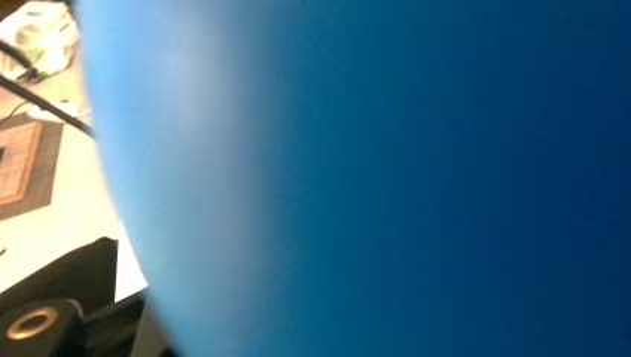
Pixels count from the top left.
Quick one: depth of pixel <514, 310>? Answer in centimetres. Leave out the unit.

4.6

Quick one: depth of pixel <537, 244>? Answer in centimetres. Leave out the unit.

4.4

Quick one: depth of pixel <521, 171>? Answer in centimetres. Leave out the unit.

4.3

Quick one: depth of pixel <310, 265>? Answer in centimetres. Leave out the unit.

5.1

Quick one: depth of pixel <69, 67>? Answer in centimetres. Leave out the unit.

193.7

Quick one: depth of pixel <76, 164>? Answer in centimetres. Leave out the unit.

144.9

